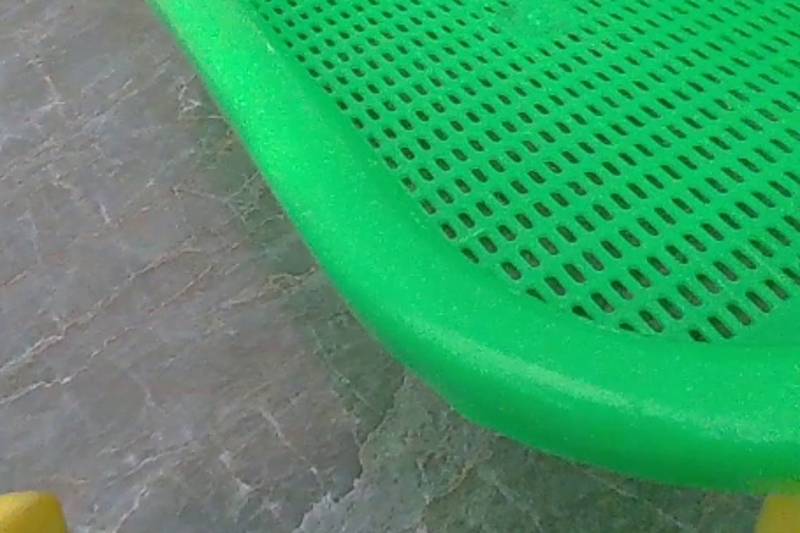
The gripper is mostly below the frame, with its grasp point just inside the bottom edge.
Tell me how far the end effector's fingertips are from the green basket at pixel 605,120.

169 millimetres

